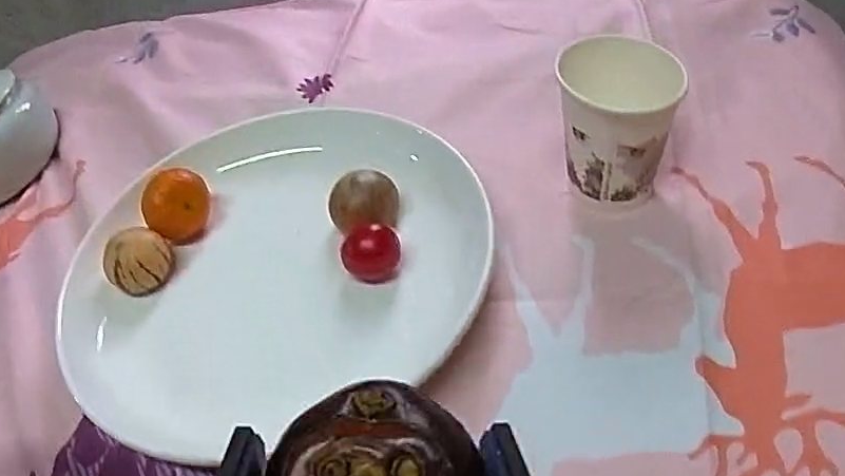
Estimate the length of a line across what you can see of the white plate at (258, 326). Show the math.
Real span ~ 25.6 cm
Edge pixels: (62, 371), (481, 185)
Span in pixels = sqrt((481 - 62)**2 + (371 - 185)**2) = 458 px
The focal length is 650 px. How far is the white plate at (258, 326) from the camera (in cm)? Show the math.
Distance = focal length * real span / span in pixels = 650 * 25.6 / 458 = 36.3 cm
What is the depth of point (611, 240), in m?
0.348
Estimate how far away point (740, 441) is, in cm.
25.3
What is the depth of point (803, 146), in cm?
34.8
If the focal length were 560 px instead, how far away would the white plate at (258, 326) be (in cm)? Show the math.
Distance = focal length * real span / span in pixels = 560 * 25.6 / 458 = 31.3 cm
